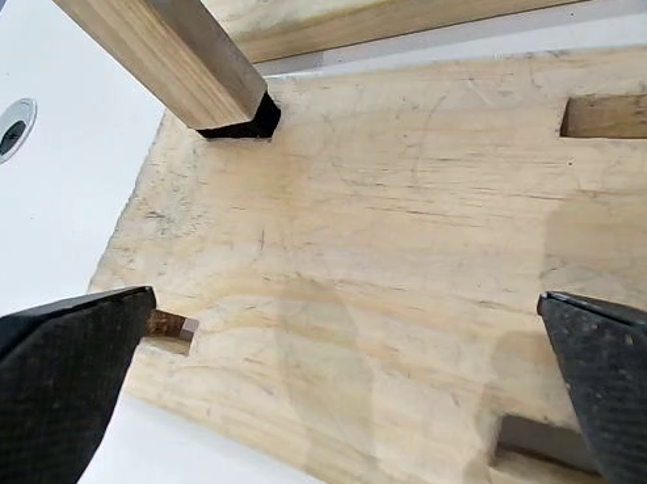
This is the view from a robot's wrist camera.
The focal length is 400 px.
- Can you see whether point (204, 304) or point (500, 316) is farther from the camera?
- The farther one is point (204, 304).
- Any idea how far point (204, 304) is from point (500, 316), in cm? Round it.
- Looks like 11 centimetres.
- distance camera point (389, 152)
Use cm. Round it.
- Somewhere near 15 centimetres.
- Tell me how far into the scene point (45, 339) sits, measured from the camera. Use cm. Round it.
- Maybe 7 centimetres.
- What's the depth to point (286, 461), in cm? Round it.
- I'd estimate 13 centimetres.
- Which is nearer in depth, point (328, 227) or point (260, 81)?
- Should be point (328, 227).
